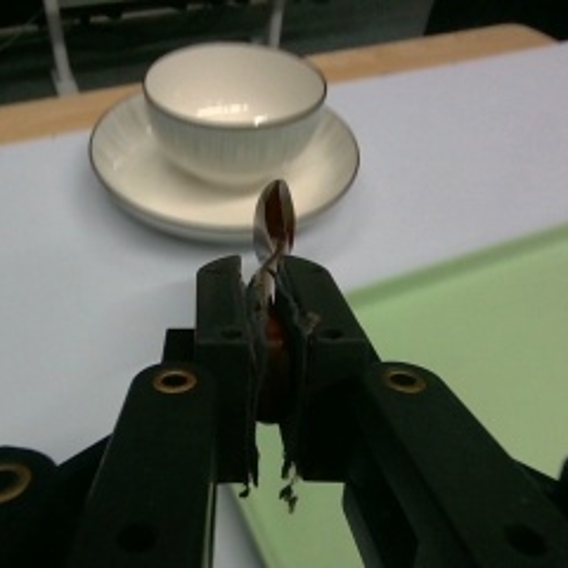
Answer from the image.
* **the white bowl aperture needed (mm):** 100
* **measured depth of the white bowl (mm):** 364
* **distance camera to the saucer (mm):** 342
